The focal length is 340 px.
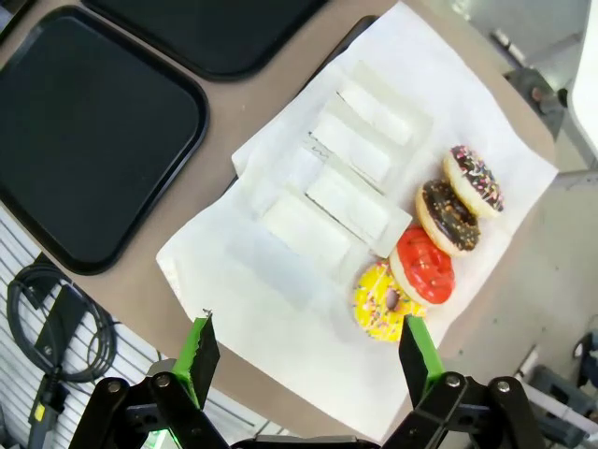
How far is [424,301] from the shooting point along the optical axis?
12.78 inches

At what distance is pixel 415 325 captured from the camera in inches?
4.82

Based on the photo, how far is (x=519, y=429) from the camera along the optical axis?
6.4 centimetres

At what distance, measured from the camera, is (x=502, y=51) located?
1399mm

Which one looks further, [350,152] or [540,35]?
[540,35]

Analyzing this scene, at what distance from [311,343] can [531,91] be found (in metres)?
1.285

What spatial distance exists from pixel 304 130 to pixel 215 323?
0.217 meters

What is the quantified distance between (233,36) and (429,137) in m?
0.269

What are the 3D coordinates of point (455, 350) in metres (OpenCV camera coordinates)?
(0.201, 0.154, 0.387)

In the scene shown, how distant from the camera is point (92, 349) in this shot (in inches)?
19.05

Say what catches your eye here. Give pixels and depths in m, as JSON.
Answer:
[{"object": "donuts", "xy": [425, 267], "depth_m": 0.327}]

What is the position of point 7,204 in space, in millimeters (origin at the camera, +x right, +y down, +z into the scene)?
(-381, -35, 322)

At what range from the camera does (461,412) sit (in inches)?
3.29

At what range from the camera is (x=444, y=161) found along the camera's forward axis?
14.14 inches

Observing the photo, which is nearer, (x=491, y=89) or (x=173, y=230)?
(x=173, y=230)

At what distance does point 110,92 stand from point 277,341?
13.96 inches

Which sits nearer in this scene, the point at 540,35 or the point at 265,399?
the point at 265,399

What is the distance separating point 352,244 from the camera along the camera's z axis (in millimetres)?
335
